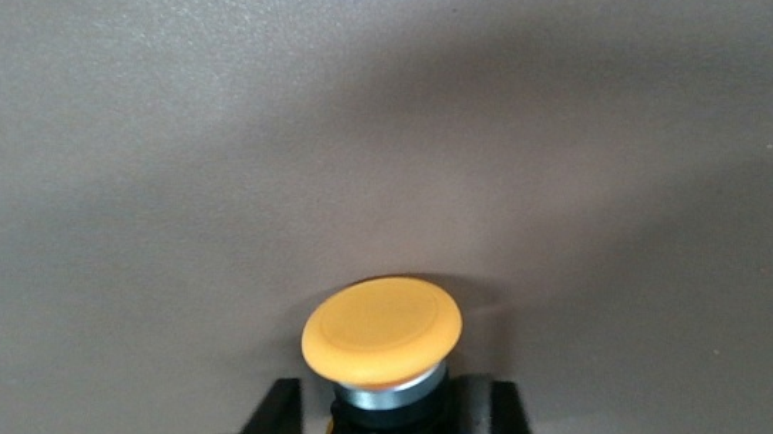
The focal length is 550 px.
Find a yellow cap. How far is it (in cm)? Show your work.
Pixel: (380, 332)
Opposite edges: (305, 358), (457, 307)
Size in the image = sqrt((457 - 305)^2 + (358 - 307)^2) = 160 px
Real size ≈ 3.8 cm
Distance from the camera = focal length * real size / size in the image = 550 * 3.8 / 160 = 13.1 cm
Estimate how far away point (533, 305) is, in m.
0.153
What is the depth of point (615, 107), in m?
0.134
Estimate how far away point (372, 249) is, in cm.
15.0
